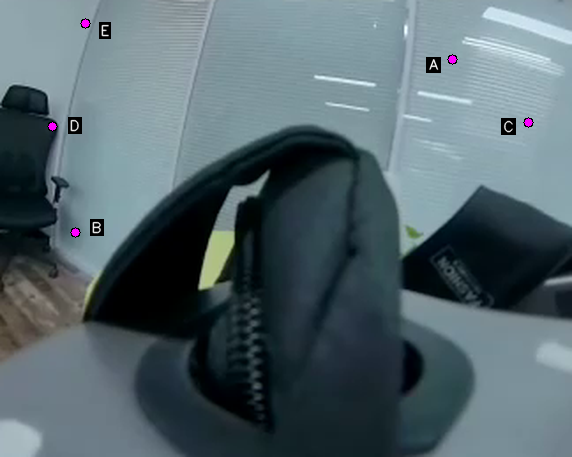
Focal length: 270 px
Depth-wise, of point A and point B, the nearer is point A.
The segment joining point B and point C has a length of 2.872 m.
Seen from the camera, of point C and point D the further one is point D.
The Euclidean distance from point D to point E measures 0.846 m.
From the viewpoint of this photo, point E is 1.337 m away.
